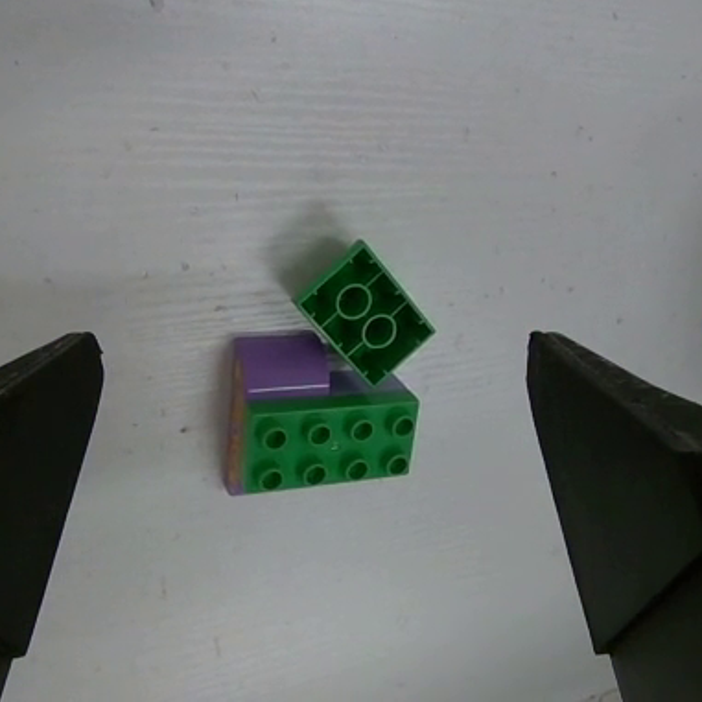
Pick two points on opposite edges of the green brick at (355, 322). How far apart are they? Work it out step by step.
Physical size ≈ 3.2 cm
Edge pixels: (331, 345), (398, 284)
Size in pixels = √((398 − 331)² + (345 − 284)²) = 91 px
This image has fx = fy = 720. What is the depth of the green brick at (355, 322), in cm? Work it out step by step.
Depth = focal length × physical size / size in pixels = 720 × 3.2 / 91 = 25.3 cm
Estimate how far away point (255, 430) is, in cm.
24.3
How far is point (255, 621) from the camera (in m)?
0.304
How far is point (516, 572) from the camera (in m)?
0.353
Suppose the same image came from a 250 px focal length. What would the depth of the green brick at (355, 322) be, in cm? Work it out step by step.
Depth = focal length × physical size / size in pixels = 250 × 3.2 / 91 = 8.8 cm
